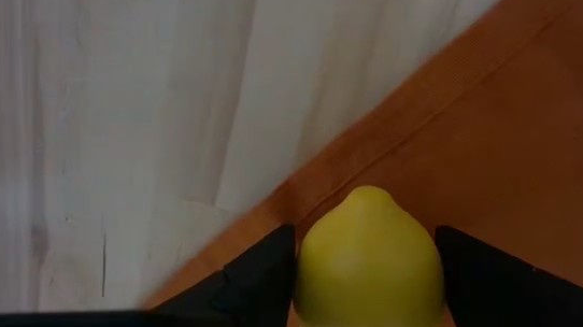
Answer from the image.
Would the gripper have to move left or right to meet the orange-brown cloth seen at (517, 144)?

right

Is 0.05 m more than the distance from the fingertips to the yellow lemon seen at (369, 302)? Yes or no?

yes

